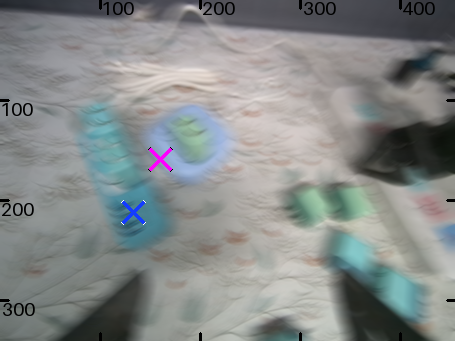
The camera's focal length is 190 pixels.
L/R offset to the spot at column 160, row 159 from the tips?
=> left: 10.6 centimetres
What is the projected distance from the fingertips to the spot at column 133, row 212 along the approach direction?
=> 11.3 centimetres
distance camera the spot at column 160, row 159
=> 25.8 centimetres
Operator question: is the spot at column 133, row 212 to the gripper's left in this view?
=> yes
